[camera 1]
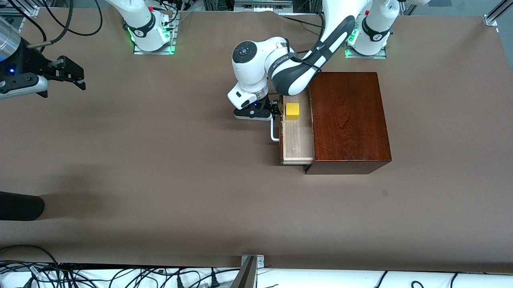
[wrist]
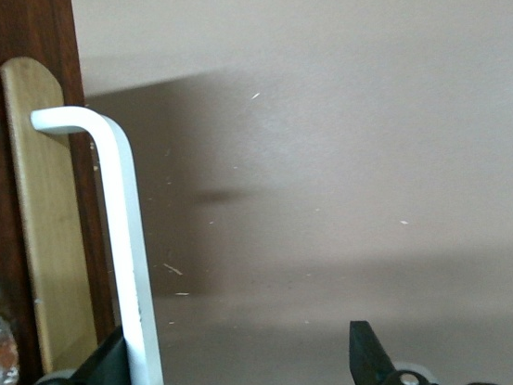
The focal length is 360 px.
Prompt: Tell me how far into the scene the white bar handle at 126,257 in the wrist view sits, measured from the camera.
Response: 0.128 metres.

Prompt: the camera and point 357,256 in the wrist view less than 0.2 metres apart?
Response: no

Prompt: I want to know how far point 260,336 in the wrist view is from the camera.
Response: I'd say 0.276 metres.

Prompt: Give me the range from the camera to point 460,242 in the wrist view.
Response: Looks like 0.249 metres.

